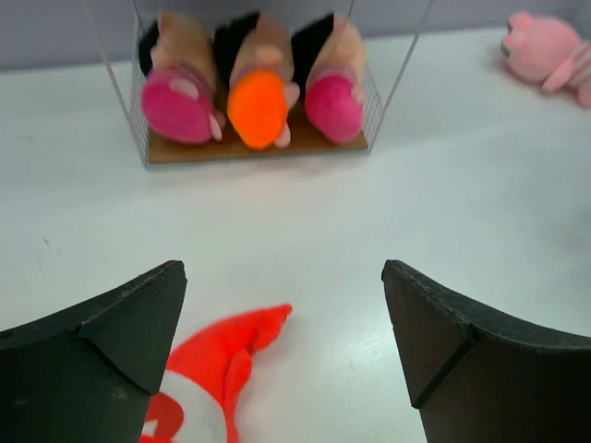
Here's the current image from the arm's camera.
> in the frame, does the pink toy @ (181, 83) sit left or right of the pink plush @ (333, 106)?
left
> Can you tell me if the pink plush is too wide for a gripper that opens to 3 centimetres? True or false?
True
